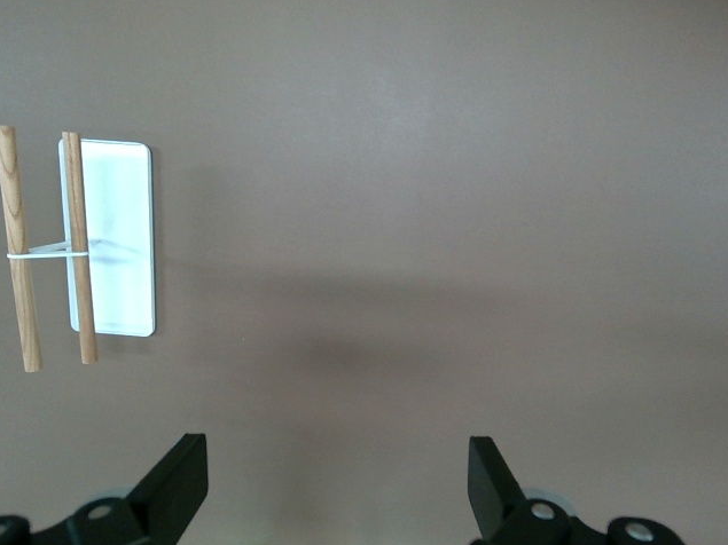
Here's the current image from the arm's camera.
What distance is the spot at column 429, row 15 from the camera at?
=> 483 mm, roughly.
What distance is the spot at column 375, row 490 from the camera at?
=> 607 mm, roughly.
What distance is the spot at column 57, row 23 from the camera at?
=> 498 mm, roughly.
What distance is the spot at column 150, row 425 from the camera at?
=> 599 mm, roughly.
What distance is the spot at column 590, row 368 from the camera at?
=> 559 mm, roughly.
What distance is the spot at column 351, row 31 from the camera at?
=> 489 mm, roughly.
